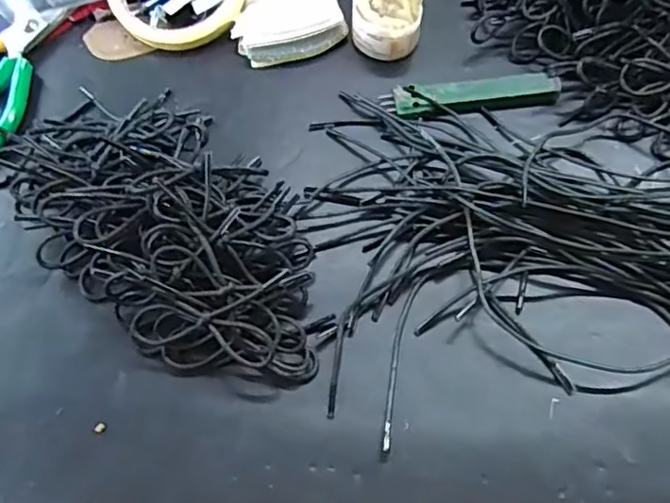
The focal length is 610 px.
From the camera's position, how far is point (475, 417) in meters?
0.29

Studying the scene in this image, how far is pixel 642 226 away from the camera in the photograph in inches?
12.56

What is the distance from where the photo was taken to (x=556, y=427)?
28.8cm

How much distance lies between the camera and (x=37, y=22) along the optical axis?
1.305 feet

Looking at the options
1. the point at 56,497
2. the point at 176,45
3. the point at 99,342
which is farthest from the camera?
the point at 176,45

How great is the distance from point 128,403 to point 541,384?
20.1 centimetres

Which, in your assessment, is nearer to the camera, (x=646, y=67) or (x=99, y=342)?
(x=99, y=342)

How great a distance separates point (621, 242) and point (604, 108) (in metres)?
0.10

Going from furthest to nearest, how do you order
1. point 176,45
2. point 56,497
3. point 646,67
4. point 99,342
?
point 176,45, point 646,67, point 99,342, point 56,497

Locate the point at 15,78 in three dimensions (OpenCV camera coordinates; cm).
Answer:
(-20.2, -10.9, 38.2)

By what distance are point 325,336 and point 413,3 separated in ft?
0.70

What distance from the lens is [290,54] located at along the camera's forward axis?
1.303 feet

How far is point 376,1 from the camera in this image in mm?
387

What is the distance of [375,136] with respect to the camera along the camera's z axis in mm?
373

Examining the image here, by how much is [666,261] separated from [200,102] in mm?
283

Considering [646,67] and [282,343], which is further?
[646,67]

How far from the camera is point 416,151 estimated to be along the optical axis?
1.191 feet

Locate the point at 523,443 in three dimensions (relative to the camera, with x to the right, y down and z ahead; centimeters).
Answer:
(8.7, 8.9, 28.5)

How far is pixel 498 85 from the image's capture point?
0.37 metres

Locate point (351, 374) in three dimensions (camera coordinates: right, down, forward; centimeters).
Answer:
(0.8, 6.1, 30.4)

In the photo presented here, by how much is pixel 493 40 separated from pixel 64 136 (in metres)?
0.28

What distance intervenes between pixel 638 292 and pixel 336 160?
181mm
